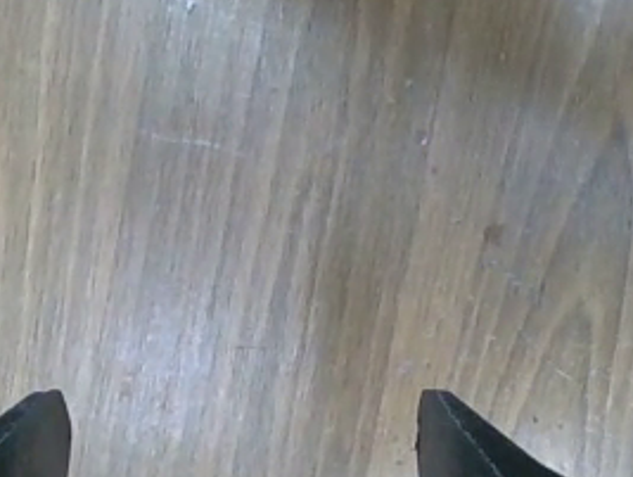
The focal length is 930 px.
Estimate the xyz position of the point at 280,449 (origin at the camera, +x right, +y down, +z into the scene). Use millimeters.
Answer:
(-10, 56, 245)

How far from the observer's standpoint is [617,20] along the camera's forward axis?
0.762 feet

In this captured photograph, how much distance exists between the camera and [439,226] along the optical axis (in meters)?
0.239

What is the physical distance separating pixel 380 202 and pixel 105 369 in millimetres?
87

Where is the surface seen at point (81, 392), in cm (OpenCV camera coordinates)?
(-6.5, 4.3, 25.2)

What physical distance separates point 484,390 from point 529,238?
0.040 metres

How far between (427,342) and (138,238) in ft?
0.266

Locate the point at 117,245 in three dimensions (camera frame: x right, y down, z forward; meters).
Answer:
(-0.054, 0.002, 0.249)

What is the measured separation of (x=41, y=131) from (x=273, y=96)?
6.4 cm

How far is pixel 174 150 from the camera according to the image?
247 millimetres

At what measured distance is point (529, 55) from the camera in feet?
0.771

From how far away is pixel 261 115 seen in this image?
0.243m

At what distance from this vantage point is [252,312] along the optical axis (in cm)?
24.5

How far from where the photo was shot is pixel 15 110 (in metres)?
0.252

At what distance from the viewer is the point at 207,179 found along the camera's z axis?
0.246 m

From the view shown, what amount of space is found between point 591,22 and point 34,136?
0.482 feet

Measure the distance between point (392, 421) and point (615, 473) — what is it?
57 millimetres

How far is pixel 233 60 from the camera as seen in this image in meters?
0.244
